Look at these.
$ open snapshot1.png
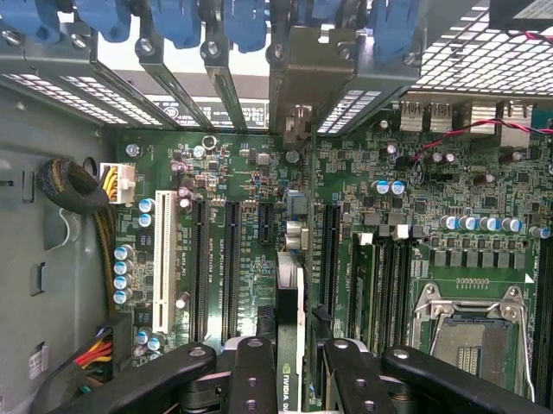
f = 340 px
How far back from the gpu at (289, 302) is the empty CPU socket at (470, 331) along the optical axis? Approximately 9.0 centimetres.
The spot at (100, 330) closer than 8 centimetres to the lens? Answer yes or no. No.
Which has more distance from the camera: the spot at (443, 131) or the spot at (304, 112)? The spot at (443, 131).
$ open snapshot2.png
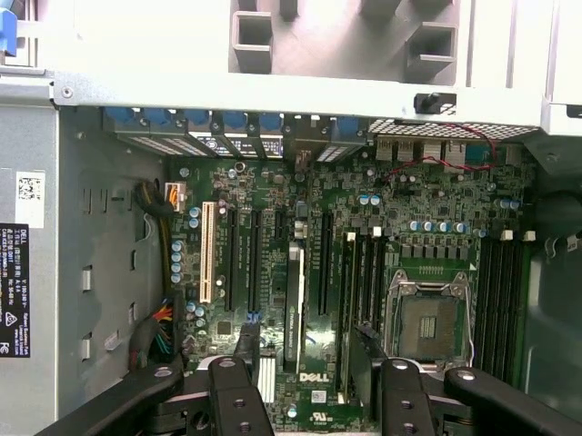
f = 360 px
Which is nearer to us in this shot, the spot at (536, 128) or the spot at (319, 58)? The spot at (536, 128).
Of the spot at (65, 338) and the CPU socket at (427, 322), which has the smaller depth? The spot at (65, 338).
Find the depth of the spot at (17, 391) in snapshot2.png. Approximately 17.1 centimetres.
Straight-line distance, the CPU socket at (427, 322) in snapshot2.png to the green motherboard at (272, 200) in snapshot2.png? Approximately 17.8 centimetres.
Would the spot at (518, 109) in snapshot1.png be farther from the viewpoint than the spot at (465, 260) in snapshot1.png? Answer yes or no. No.
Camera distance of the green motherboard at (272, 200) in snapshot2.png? Approximately 31.4 centimetres.
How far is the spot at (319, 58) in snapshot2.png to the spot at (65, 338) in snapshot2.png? Approximately 28.9 centimetres.
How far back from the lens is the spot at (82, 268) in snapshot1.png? Approximately 19.2 centimetres.
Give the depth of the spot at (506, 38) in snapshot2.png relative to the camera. Approximately 33.2 centimetres.
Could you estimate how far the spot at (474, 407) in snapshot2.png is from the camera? Approximately 8.9 centimetres.
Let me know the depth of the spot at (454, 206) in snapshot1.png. Approximately 21.8 centimetres.
